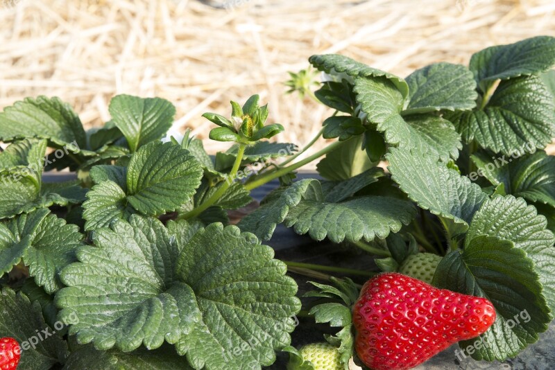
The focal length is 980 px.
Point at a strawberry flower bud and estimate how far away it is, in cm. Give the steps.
Location: (243, 123)
Edges: (203, 116), (282, 125)
Apparent size = sqrt((282 - 203)^2 + (125 - 116)^2) = 80 px
Real size: about 3.2 cm
Depth = focal length * real size / apparent size = 980 * 3.2 / 80 = 39.2 cm
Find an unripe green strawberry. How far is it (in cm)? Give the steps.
Location: (420, 266)
Edges: (399, 269), (438, 263)
Apparent size = sqrt((438 - 399)^2 + (269 - 263)^2) = 39 px
Real size: about 1.8 cm
Depth = focal length * real size / apparent size = 980 * 1.8 / 39 = 45.2 cm
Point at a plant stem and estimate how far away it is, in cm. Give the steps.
Location: (291, 167)
Edges: (245, 188), (345, 141)
Apparent size = sqrt((345 - 245)^2 + (188 - 141)^2) = 110 px
Real size: about 5.4 cm
Depth = focal length * real size / apparent size = 980 * 5.4 / 110 = 48.1 cm
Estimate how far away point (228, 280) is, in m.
0.40
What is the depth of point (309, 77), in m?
0.54
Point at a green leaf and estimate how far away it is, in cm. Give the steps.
Location: (328, 215)
Edges: (245, 217), (413, 217)
Apparent size = 413 - 245 = 168 px
Real size: about 7.1 cm
Depth = focal length * real size / apparent size = 980 * 7.1 / 168 = 41.4 cm
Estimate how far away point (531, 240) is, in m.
0.43
